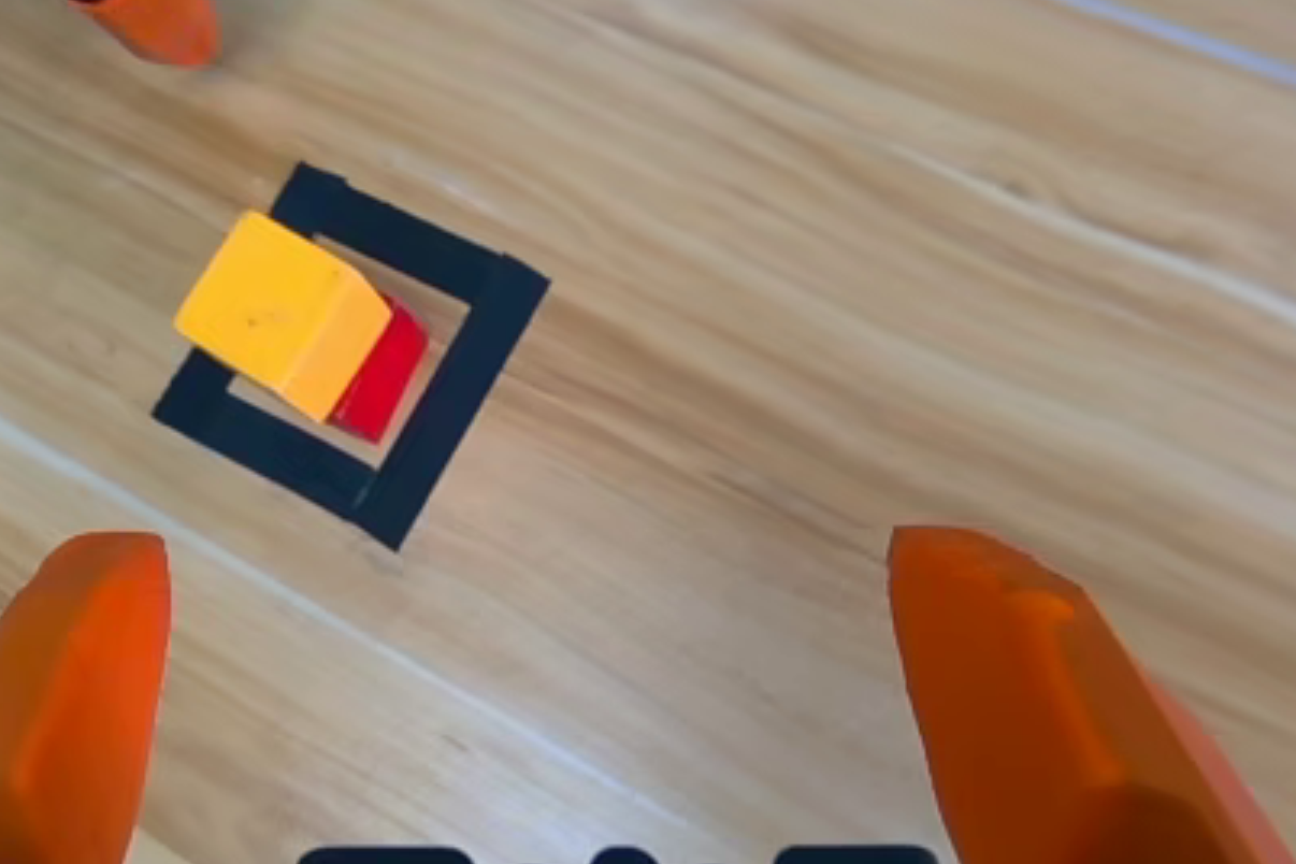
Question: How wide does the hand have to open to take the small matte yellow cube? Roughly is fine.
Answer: 0.05m

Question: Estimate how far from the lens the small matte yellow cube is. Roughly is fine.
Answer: 0.35m

